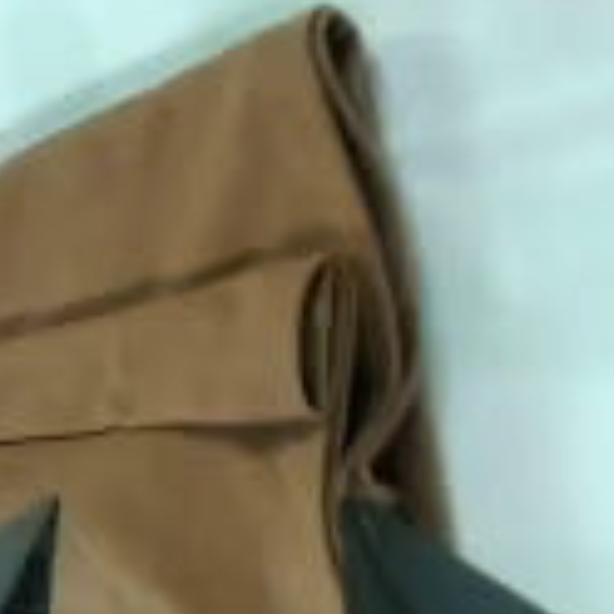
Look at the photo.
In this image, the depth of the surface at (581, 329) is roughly 24.1 cm.
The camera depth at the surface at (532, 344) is 24.9 cm.
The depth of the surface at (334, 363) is 26.4 cm.
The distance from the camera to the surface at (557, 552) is 25.9 cm.
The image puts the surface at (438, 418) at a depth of 26.9 cm.
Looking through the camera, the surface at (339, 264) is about 26.1 cm away.
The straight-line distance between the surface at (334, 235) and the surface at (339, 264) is 0.8 cm.
